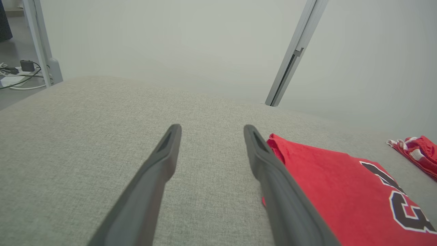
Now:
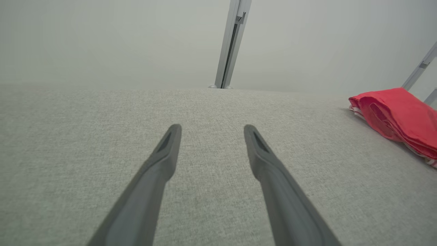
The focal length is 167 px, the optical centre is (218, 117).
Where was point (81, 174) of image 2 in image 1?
[200, 136]
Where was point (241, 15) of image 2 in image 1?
[299, 49]
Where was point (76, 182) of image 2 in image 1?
[198, 139]
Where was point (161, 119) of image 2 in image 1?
[236, 119]
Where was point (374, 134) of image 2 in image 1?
[402, 165]
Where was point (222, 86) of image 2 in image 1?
[271, 105]
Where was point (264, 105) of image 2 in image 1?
[308, 124]
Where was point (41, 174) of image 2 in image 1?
[181, 131]
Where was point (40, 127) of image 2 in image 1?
[172, 109]
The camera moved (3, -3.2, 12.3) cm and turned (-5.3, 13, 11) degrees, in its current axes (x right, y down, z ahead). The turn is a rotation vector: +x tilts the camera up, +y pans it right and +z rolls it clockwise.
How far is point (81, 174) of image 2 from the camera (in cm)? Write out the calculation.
Match in image 1: (200, 136)
Lens distortion: small
With the camera's turn undone = (200, 136) rotated by (5.3, -13, -11) degrees = (163, 128)
Disparity in x = 163 - 81 = 82 px
Pixels from centre = 163 - 218 = -55 px
Depth = (focal length · move right - pixels from centre · move ahead) / disparity = (167 · 3 - (-55) · 12.3) / 82 = (501 - (-676.5)) / 82 = 1177.5 / 82 = 14.4 cm
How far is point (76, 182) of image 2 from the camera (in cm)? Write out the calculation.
Match in image 1: (198, 139)
Lens distortion: too large to triangulate
Depth by eye ≈ 13.1 cm
